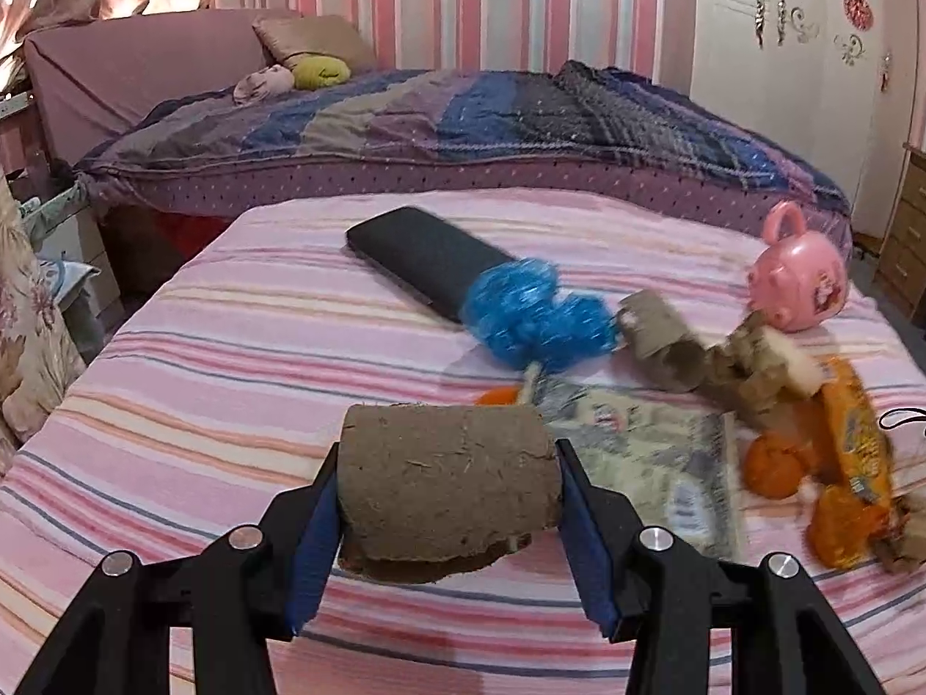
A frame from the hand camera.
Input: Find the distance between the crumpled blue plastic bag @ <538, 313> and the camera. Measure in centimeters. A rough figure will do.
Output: 25 cm
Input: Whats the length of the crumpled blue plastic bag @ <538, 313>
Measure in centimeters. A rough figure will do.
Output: 9 cm
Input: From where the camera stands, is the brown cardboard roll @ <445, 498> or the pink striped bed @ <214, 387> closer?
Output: The brown cardboard roll
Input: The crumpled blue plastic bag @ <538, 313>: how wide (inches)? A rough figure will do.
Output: 2 in
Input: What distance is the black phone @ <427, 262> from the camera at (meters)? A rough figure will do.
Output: 0.34 m
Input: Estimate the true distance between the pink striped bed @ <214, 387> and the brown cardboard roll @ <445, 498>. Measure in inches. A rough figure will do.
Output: 8 in
